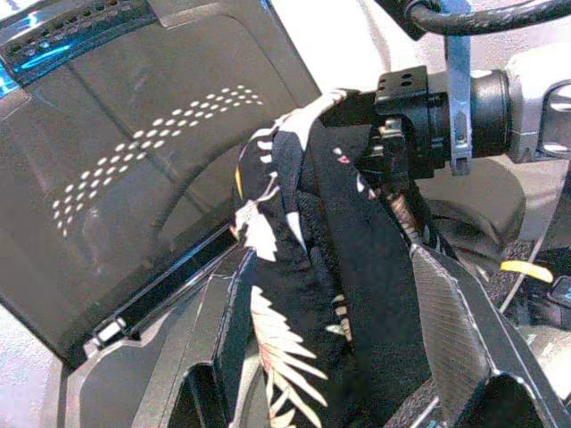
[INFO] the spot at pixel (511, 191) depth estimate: 0.308 m
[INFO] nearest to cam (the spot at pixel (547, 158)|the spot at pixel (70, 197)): The spot at pixel (547, 158)
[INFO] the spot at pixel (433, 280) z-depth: 0.093 m
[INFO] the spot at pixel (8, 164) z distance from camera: 0.342 m
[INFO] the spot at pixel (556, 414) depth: 0.060 m
